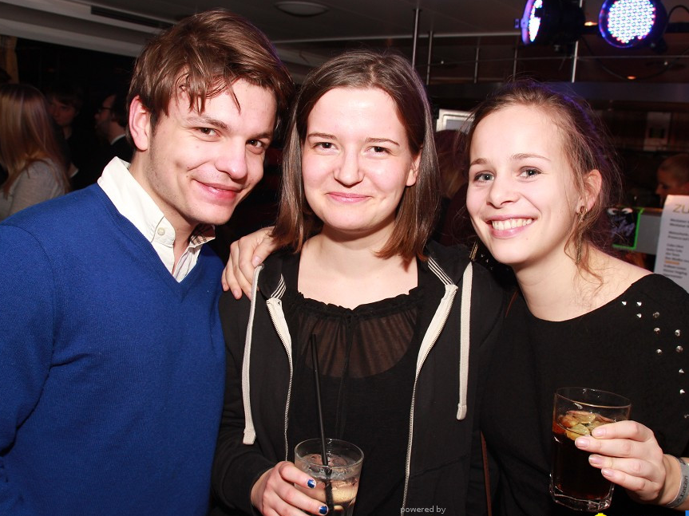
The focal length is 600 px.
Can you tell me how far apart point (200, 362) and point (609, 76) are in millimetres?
8745

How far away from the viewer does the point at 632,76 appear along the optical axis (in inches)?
299

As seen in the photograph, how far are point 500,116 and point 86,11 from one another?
660cm

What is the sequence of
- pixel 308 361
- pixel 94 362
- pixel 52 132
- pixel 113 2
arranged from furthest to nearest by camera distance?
1. pixel 113 2
2. pixel 52 132
3. pixel 308 361
4. pixel 94 362

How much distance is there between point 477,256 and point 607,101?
3.40m

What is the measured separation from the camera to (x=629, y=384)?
4.59 ft

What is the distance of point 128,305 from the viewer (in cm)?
130

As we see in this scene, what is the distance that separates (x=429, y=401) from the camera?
5.00 feet

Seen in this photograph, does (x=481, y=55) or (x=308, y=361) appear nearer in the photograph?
(x=308, y=361)

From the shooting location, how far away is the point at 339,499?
3.93 ft

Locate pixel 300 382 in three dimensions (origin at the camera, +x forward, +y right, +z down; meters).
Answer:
(1.55, -0.11, 0.32)

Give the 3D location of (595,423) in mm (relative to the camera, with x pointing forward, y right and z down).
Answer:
(1190, 502, 330)

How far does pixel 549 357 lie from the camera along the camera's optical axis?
149cm

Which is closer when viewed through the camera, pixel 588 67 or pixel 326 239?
pixel 326 239

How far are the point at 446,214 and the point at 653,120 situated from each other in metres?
7.01

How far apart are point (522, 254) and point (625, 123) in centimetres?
865

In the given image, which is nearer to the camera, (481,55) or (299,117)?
(299,117)

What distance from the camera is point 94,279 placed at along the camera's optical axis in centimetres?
127

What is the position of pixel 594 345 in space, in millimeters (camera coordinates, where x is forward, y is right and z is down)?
(1446, 606, 213)

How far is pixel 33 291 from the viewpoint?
3.84ft

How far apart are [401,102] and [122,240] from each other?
78 centimetres

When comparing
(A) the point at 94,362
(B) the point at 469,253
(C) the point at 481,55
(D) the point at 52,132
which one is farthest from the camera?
(C) the point at 481,55

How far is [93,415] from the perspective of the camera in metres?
1.27
